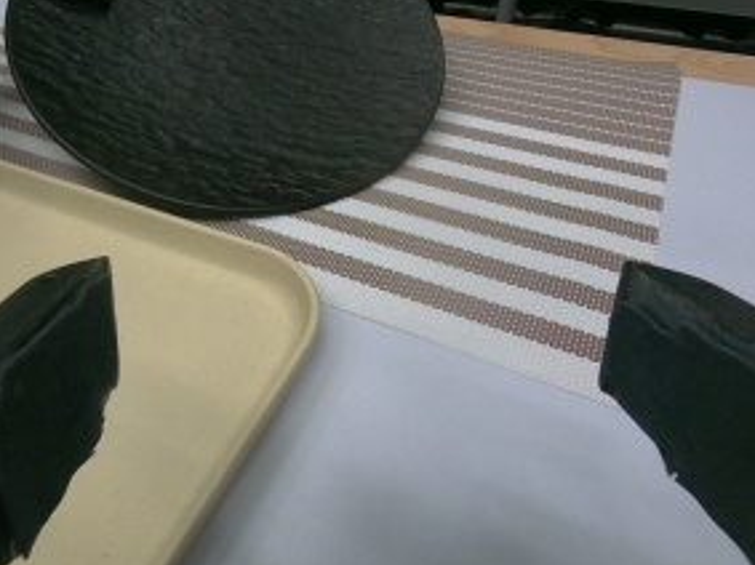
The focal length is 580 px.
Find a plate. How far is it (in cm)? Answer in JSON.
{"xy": [230, 59], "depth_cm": 28.4}
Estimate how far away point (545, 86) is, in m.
0.318
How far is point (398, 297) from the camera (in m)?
0.205
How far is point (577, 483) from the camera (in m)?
0.152
